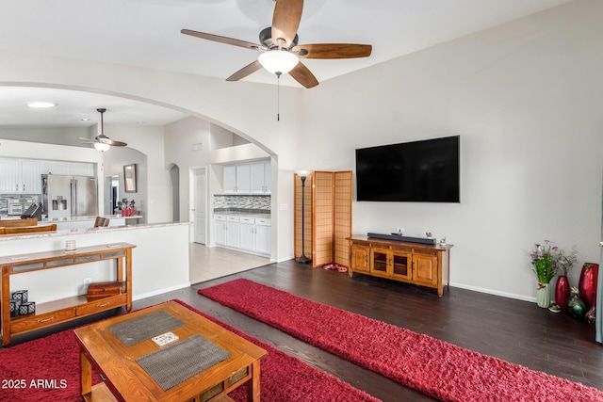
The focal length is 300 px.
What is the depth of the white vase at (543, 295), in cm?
354.1
